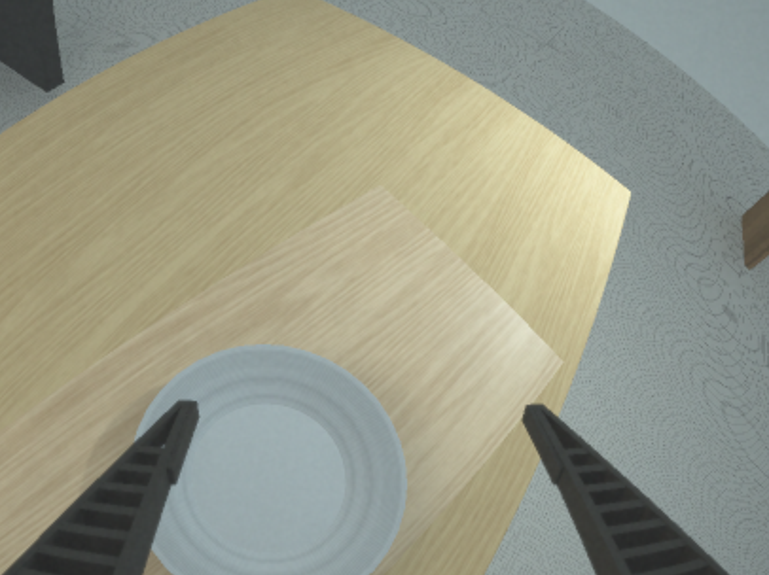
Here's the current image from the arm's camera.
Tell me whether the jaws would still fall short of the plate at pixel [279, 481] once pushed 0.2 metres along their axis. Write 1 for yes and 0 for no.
0

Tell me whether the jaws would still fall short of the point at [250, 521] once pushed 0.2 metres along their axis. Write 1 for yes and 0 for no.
0

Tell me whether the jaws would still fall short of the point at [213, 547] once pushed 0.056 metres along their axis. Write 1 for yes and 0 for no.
1

